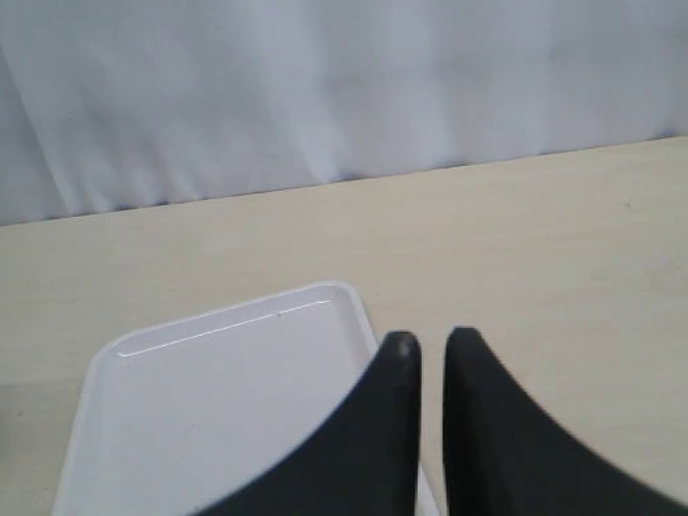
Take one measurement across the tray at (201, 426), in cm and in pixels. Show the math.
Actual size ~ 24.5 cm
Edges: (54, 505), (351, 287)
Size in pixels = sqrt((351 - 54)**2 + (505 - 287)**2) = 368 px
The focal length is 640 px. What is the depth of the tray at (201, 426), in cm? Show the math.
Depth = focal length * actual size / size in pixels = 640 * 24.5 / 368 = 42.6 cm
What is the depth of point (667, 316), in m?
0.466
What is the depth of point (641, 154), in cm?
70.6
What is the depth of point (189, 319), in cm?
51.4
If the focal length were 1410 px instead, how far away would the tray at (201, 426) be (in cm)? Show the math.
Depth = focal length * actual size / size in pixels = 1410 * 24.5 / 368 = 93.9 cm
